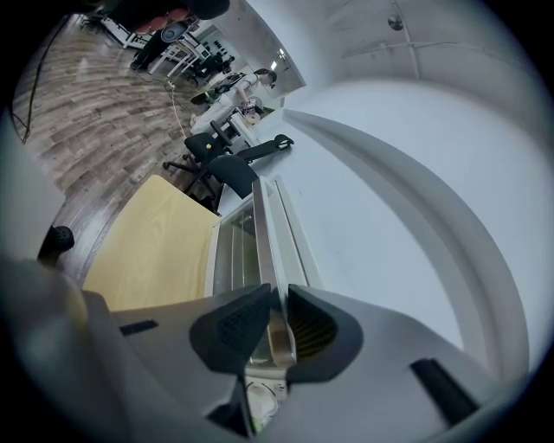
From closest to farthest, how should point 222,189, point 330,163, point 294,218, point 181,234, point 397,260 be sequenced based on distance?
point 294,218
point 181,234
point 397,260
point 330,163
point 222,189

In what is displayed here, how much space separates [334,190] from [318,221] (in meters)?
0.218

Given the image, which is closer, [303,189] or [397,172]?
[397,172]

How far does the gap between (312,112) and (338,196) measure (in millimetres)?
1191

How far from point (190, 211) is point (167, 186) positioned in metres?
0.101

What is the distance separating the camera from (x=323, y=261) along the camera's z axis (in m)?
0.555

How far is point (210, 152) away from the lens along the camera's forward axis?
95.1 cm

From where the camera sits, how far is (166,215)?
0.267 m

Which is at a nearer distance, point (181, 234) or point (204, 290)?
point (204, 290)

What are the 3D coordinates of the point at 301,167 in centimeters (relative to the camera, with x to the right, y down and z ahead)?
(16.9, -44.0, 100.0)

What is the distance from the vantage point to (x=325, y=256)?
0.560 m

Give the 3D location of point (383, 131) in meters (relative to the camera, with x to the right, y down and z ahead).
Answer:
(0.561, -0.495, 0.523)

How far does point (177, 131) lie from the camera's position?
1364 mm

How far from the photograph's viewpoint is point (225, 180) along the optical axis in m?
0.781

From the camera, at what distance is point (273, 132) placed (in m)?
1.890

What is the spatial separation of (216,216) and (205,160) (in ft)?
2.760

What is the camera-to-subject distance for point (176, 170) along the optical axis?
1.137 metres

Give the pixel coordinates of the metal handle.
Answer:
(264,227)
